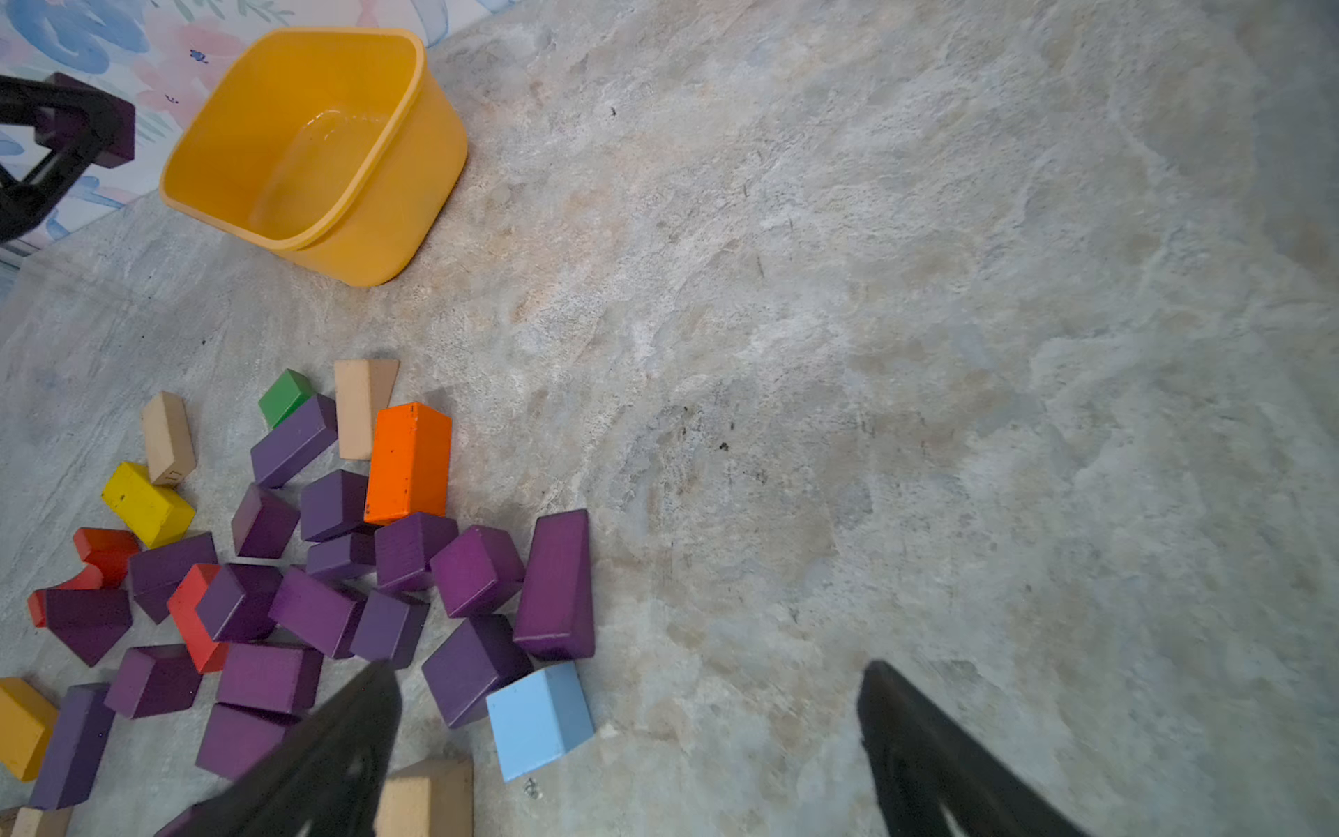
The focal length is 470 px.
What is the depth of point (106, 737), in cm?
33.2
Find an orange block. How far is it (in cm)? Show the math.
Location: (411, 443)
Edges: (404, 516), (414, 402)
Apparent size = sqrt((414 - 404)**2 + (516 - 402)**2) = 114 px
Real size ~ 6.4 cm
Distance from the camera = focal length * real size / apparent size = 470 * 6.4 / 114 = 26.4 cm
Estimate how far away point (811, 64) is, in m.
0.317
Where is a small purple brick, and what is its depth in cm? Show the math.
Location: (476, 660)
Edges: (446, 640), (495, 690)
Apparent size = sqrt((495 - 446)**2 + (690 - 640)**2) = 70 px
Real size ~ 3.5 cm
Distance from the camera = focal length * real size / apparent size = 470 * 3.5 / 70 = 23.5 cm
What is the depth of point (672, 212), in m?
0.315
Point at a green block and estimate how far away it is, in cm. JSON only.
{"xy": [290, 390], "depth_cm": 35.4}
